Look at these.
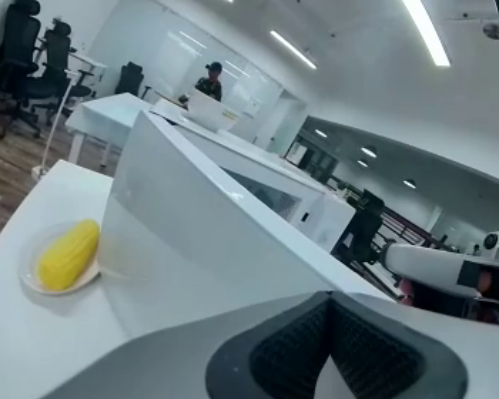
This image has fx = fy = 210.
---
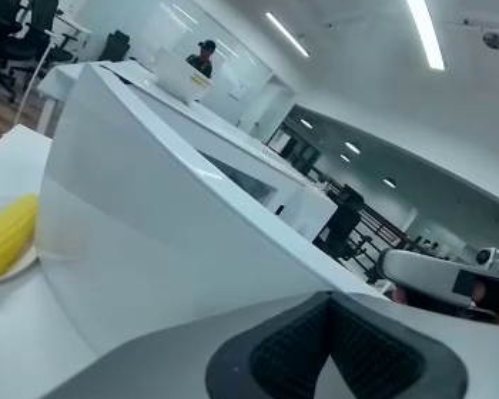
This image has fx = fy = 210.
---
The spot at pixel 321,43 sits 4.15 m from the camera.
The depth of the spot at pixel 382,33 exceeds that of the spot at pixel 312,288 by 2.47 m.
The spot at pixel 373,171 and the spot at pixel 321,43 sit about 3.33 m from each other.
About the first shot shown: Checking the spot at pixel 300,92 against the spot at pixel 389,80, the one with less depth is the spot at pixel 389,80.
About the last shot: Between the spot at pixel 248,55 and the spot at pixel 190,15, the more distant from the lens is the spot at pixel 248,55.
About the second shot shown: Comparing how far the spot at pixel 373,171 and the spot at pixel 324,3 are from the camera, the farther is the spot at pixel 373,171.
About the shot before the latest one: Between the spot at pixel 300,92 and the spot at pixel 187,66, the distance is 2.86 m.
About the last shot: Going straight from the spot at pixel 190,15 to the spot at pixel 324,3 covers 2.81 m.
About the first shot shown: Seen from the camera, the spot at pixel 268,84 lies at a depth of 5.16 m.
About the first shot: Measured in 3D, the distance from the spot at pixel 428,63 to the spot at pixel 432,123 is 1.11 m.
